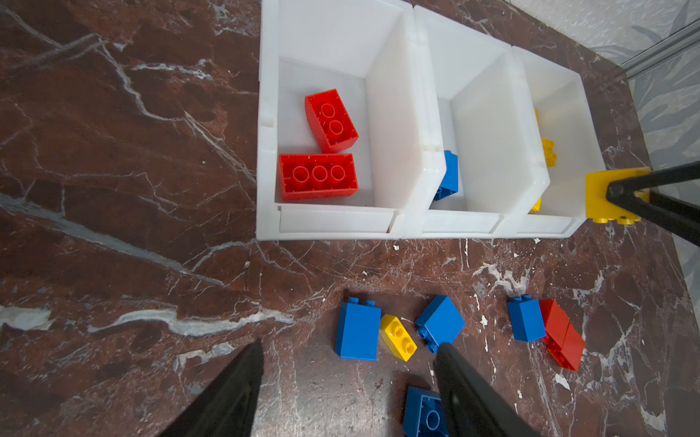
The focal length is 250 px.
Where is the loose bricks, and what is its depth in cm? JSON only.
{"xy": [357, 333], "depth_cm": 19.7}
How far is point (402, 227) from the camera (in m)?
0.205
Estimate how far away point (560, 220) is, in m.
0.281
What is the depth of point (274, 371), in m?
0.184
